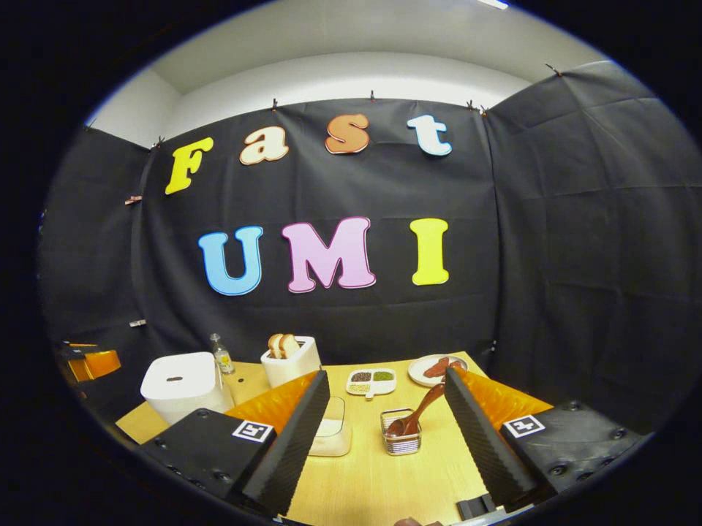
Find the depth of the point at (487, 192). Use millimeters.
about 945 mm
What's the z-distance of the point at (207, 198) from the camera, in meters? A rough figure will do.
about 0.85 m
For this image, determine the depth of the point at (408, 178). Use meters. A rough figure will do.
about 0.95 m
